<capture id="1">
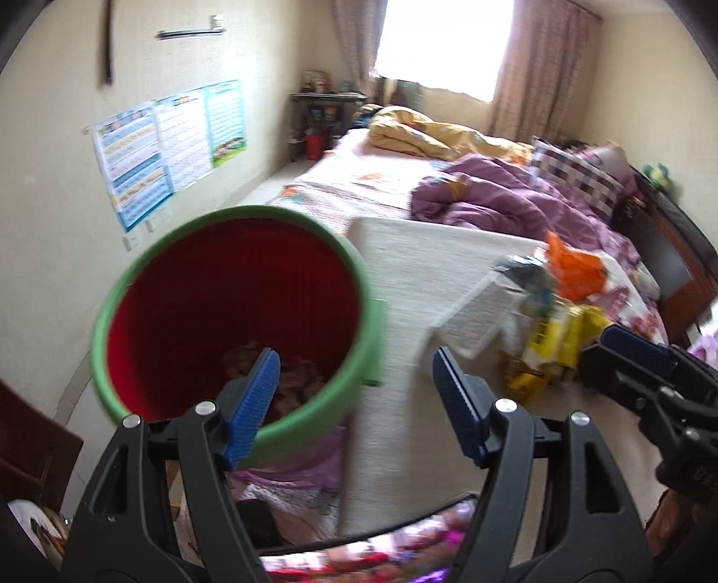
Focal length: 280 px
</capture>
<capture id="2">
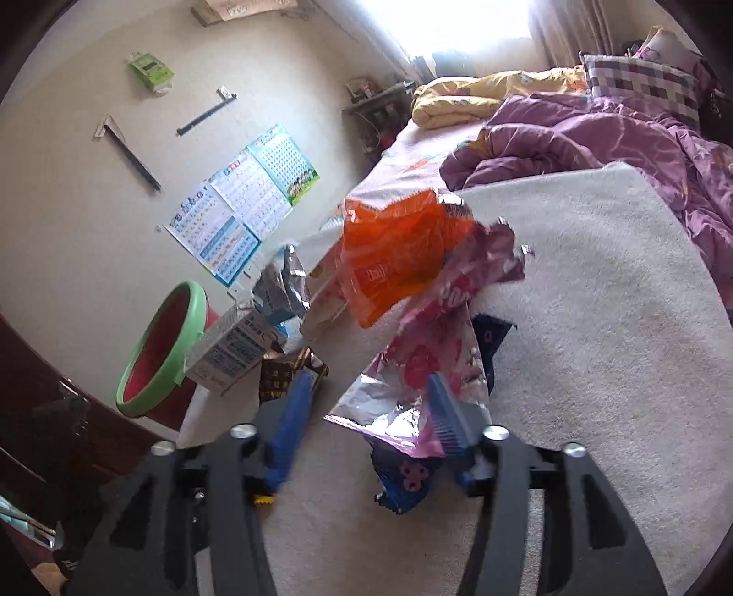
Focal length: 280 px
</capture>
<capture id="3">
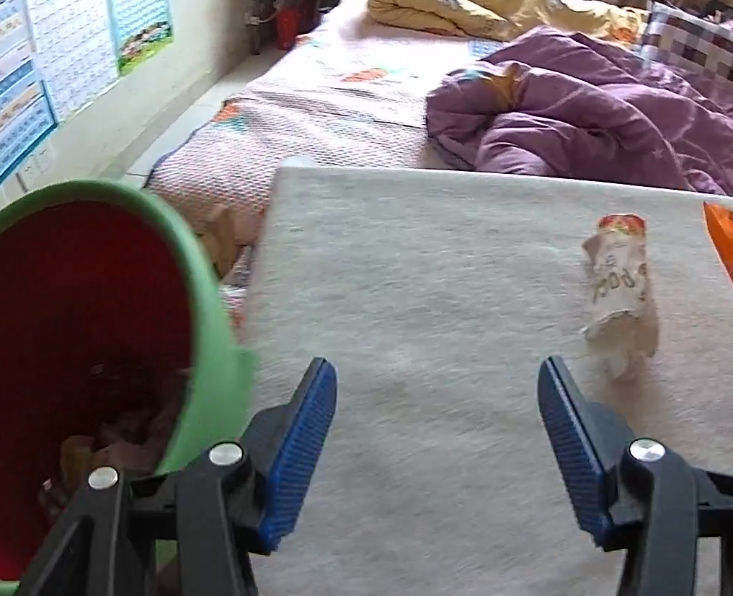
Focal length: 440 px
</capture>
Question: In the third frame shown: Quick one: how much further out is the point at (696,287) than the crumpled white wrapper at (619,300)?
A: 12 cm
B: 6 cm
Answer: B

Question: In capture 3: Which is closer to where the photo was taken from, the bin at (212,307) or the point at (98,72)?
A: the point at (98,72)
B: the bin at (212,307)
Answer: B

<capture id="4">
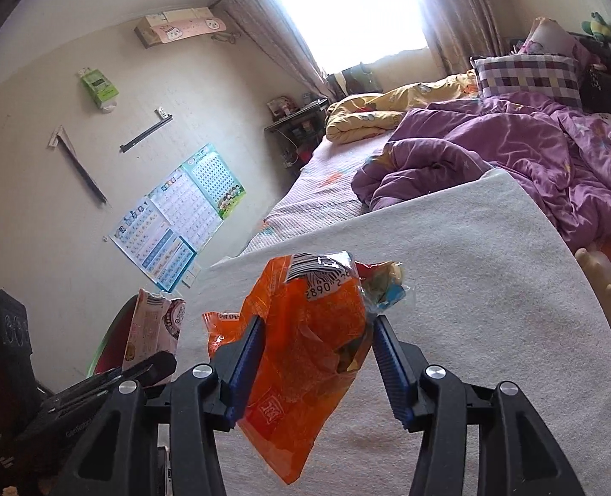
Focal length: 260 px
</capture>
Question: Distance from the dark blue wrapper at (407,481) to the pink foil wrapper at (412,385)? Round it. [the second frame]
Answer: 5 cm

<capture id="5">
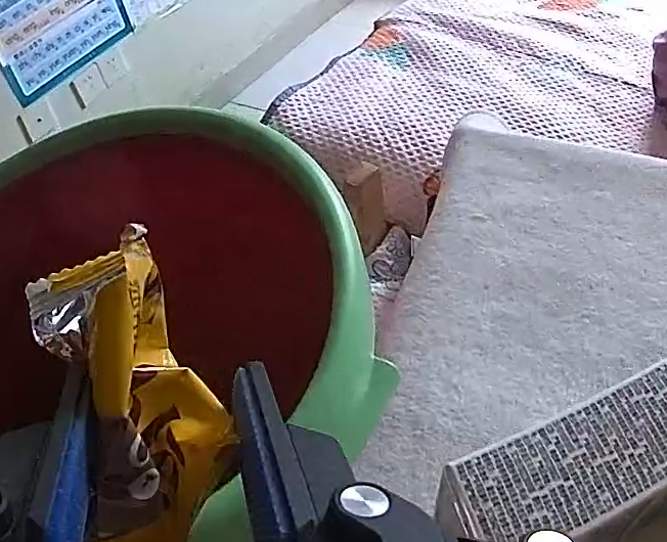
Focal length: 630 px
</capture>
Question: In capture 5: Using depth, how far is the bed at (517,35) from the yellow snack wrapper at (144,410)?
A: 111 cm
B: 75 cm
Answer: A

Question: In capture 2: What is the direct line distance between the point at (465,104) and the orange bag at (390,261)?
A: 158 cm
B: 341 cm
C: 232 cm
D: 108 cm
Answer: A

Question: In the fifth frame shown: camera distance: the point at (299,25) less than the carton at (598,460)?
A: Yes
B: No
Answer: B

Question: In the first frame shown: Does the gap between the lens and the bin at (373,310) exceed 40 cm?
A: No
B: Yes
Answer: A

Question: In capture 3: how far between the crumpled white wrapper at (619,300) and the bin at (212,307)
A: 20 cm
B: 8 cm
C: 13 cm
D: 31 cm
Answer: A

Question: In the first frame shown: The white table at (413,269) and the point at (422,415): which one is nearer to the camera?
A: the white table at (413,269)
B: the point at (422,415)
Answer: B

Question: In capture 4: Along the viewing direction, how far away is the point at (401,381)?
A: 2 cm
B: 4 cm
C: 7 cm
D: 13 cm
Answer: C

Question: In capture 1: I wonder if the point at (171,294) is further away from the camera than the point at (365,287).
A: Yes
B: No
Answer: A

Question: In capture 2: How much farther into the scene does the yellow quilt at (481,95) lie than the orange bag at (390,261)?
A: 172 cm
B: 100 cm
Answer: B

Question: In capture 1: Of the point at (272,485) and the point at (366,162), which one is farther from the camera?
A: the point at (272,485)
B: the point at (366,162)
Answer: B

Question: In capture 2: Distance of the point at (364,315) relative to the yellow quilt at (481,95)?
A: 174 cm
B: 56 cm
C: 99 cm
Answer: A

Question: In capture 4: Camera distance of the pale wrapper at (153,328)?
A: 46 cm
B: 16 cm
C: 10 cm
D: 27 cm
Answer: B

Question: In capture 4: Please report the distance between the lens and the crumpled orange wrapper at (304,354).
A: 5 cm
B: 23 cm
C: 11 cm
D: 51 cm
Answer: C

